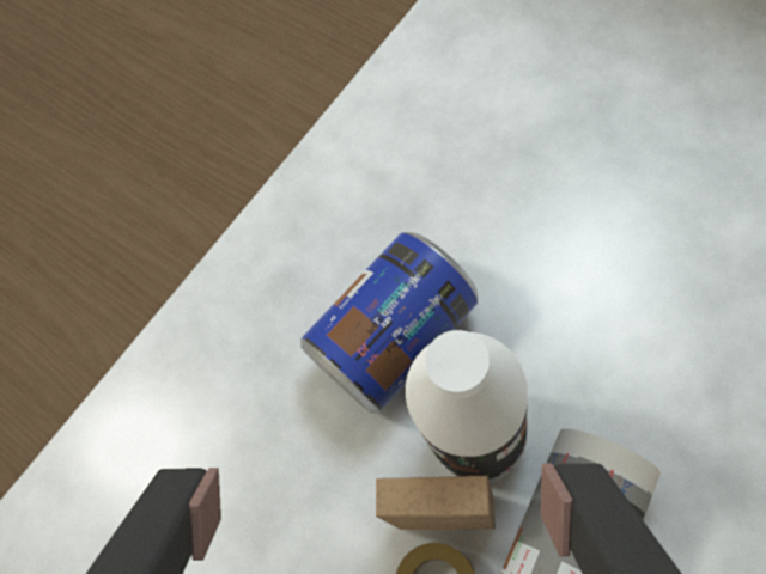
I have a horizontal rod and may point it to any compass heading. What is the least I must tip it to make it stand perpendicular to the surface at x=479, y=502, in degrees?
90
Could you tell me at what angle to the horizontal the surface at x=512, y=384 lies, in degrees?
61
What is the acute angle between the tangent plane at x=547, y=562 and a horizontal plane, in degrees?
18
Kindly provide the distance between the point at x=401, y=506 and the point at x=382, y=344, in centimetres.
10.7
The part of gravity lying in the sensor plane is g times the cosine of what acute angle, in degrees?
65
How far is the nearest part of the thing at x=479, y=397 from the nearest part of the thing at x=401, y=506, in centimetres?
0.8
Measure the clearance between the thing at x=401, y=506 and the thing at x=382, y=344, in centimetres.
5.3
